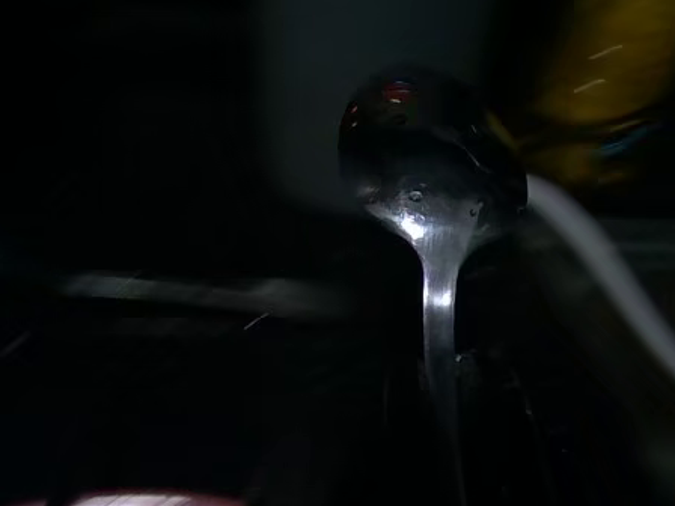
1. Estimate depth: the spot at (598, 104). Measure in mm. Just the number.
343
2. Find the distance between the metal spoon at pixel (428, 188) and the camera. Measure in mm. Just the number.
117
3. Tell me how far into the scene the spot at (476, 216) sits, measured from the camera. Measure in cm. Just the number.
11.7
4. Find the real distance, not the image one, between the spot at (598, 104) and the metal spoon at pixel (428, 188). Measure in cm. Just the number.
27.2
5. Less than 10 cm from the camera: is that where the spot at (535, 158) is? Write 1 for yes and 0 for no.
0
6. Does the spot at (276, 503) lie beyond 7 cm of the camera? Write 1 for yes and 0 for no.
1
